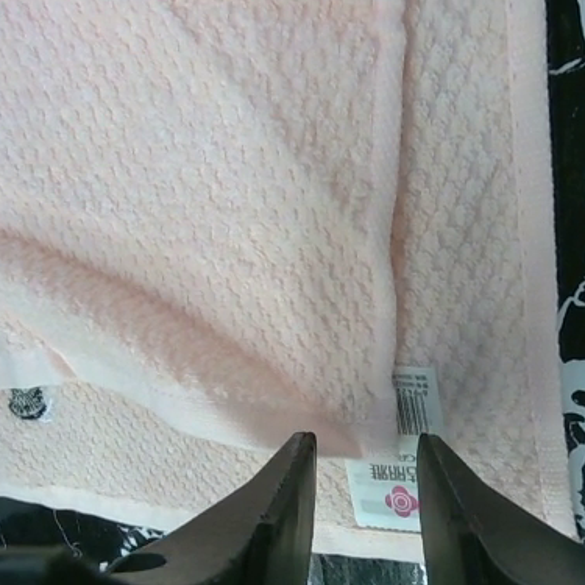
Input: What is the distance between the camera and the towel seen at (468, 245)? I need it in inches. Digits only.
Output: 5.3
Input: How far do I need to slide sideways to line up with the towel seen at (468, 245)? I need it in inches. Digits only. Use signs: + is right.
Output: +0.9
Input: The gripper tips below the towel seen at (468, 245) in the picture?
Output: yes
